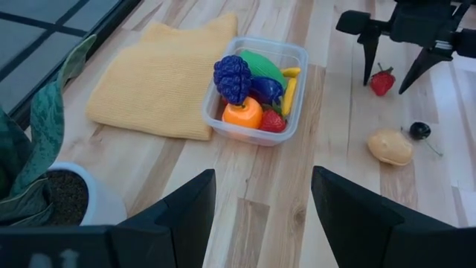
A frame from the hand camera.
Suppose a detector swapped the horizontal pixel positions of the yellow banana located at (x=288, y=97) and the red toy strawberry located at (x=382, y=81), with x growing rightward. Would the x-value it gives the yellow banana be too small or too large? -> Too large
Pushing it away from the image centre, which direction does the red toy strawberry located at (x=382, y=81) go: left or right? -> Right
